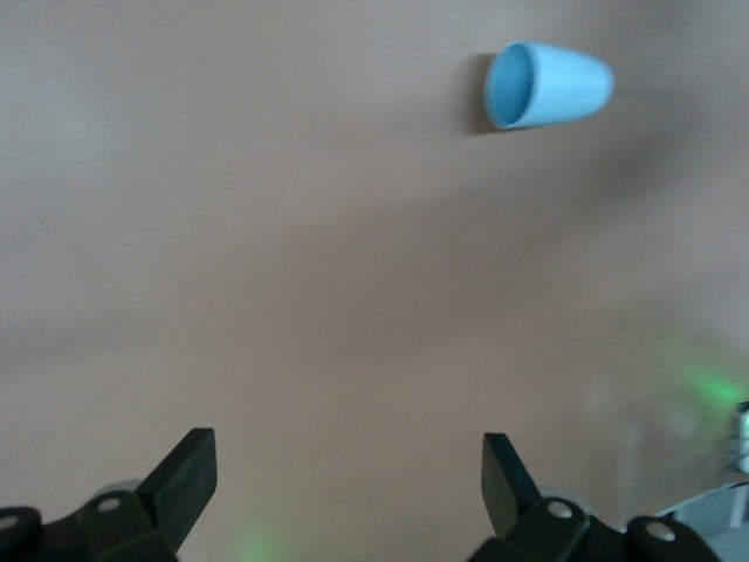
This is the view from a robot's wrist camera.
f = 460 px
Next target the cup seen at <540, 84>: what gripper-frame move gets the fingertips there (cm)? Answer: 16.2 cm to the right; 22.8 cm up; 28.0 cm forward
